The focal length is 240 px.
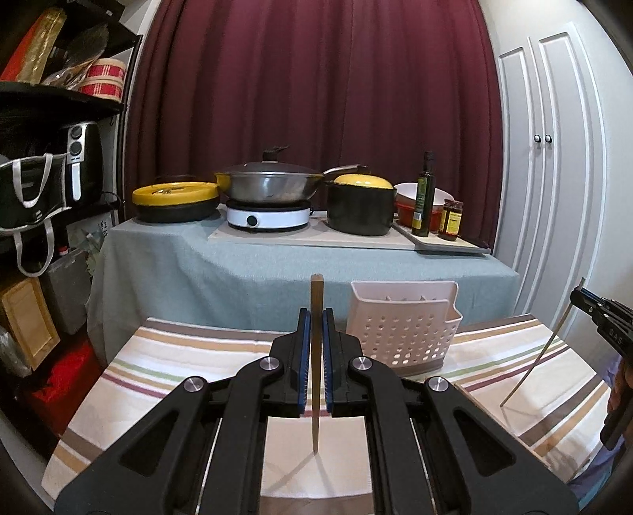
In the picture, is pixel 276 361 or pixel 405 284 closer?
pixel 276 361

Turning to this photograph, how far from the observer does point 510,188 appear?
0.904 meters

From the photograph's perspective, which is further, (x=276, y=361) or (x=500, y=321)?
(x=500, y=321)

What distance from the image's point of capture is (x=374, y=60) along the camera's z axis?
814 millimetres

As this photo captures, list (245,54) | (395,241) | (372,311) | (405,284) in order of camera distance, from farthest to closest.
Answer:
(245,54) > (395,241) > (405,284) > (372,311)

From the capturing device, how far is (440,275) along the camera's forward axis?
589mm

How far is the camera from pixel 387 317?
314 mm

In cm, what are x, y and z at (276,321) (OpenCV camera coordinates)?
(-9.8, 15.7, 57.5)

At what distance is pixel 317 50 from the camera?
0.817 m

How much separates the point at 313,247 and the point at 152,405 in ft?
1.687

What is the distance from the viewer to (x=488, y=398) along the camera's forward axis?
27.8 centimetres

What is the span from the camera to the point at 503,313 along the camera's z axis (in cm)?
62.3

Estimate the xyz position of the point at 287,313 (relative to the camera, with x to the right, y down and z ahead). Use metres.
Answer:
(-0.071, 0.135, 0.572)

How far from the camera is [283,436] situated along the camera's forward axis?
24.5 cm

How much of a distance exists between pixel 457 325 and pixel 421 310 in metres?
0.098

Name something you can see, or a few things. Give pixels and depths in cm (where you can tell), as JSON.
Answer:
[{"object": "darker wooden chopstick", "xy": [315, 416]}, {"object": "white perforated plastic caddy", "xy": [404, 329], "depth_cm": 32.2}, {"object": "striped worktop", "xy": [158, 380], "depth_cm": 29.0}]

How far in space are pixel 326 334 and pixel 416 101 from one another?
3.903 feet

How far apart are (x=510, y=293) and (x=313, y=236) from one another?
66.8 cm
